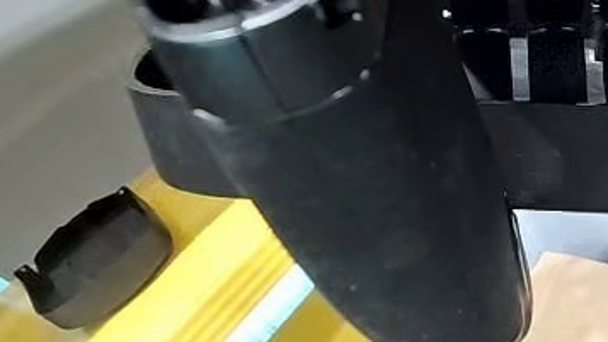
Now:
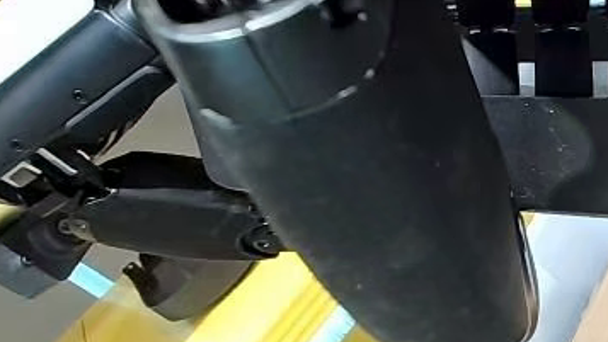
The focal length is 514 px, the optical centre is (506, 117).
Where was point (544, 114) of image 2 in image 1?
moved
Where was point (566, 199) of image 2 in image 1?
on the gripper
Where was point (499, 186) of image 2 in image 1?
on the gripper
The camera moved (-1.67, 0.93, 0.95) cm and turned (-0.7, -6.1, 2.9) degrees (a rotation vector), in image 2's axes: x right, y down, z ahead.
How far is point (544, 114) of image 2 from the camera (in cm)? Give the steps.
Match in image 1: it moved, so can't triangulate
Depth ≈ 8.5 cm
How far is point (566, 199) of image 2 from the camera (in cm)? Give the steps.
Match in image 1: it moves with the camera, so can't triangulate
Depth ≈ 9.1 cm
